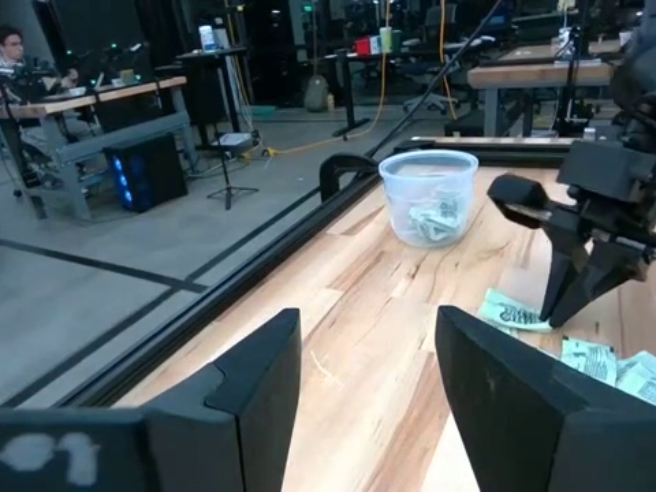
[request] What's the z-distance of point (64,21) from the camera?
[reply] Roughly 2.91 metres.
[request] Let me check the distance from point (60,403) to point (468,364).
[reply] approx 0.32 metres
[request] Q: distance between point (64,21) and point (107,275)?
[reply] Somewhere around 1.83 metres.
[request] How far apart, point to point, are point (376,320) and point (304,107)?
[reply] About 5.30 metres.
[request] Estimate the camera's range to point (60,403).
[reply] 0.31 metres, roughly.
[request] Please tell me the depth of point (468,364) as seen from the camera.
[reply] Point (468,364) sits about 0.09 metres away.
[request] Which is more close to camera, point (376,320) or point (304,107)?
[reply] Point (376,320), it seems.
